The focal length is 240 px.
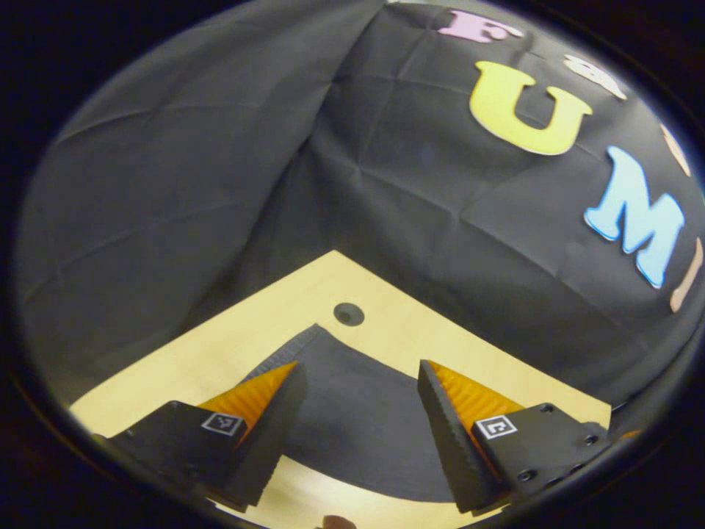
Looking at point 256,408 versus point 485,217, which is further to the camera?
point 485,217

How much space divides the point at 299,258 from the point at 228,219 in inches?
15.19

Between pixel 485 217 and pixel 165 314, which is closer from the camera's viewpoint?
pixel 485 217

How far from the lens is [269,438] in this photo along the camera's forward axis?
7.0 centimetres

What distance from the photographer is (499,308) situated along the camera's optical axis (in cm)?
60.1

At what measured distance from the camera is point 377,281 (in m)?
0.57

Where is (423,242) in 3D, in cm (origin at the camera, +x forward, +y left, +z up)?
(70.4, -21.9, 8.0)

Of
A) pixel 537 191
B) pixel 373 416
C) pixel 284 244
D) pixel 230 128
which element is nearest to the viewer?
pixel 373 416

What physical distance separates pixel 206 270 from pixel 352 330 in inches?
31.60

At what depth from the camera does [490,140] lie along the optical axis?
19.69 inches

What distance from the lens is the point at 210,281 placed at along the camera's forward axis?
3.079 ft

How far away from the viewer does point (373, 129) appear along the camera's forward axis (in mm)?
689

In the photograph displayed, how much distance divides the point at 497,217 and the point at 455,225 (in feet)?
0.42

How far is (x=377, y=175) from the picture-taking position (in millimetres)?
734

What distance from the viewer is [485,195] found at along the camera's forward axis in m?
0.56

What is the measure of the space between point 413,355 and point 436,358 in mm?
53

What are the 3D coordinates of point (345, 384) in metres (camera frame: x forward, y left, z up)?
(0.307, 0.013, -0.202)
